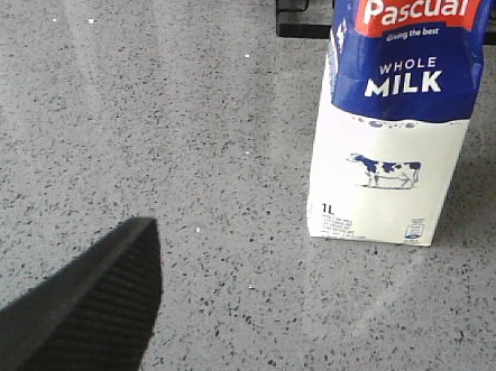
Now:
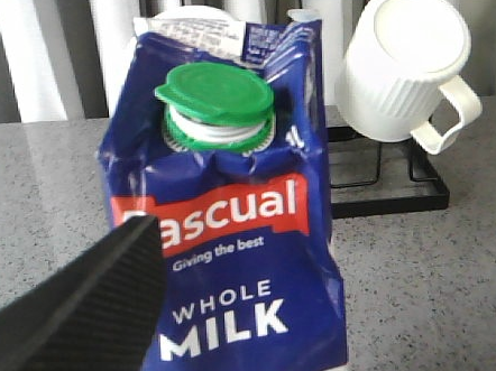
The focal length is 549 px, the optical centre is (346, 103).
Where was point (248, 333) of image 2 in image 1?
[416, 88]
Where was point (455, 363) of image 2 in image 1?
out of view
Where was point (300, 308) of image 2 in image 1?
[451, 78]
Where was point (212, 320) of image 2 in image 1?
[398, 76]
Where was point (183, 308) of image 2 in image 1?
[385, 65]
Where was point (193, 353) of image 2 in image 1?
[384, 94]
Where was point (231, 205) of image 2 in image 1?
[425, 4]
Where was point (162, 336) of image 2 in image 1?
[370, 81]
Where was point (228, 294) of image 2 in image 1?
[410, 62]
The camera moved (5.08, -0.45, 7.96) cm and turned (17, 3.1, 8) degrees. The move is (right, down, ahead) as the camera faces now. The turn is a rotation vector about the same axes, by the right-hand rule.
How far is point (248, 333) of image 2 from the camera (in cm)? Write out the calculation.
Same point in image 1: (416, 88)
Lens distortion: small
With the camera's turn undone = (416, 88) rotated by (-17, -3.1, -8) degrees = (397, 246)
Disparity in x = 397 - 248 = 149 px
Pixels from centre = 397 - 346 = 51 px
Depth = (focal length * move right - pixels from centre * move ahead) / disparity = (549 * 5.08 - 51 * 7.96) / 149 = (2788.92 - 405.96) / 149 = 2382.96 / 149 = 16.0 cm
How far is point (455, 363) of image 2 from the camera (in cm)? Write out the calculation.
Same point in image 1: out of view, so can't triangulate
Depth by eye: about 30.1 cm
